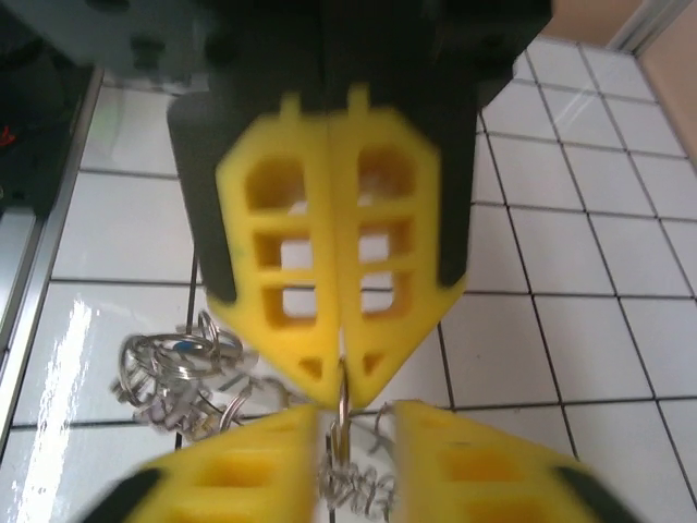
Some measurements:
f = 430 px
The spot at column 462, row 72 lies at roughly 70mm from the camera.
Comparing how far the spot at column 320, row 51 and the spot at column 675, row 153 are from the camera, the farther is the spot at column 675, row 153.
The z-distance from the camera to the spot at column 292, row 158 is 74mm.
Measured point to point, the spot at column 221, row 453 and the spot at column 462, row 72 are 74mm apart.
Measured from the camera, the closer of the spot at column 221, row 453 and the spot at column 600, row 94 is the spot at column 221, row 453.
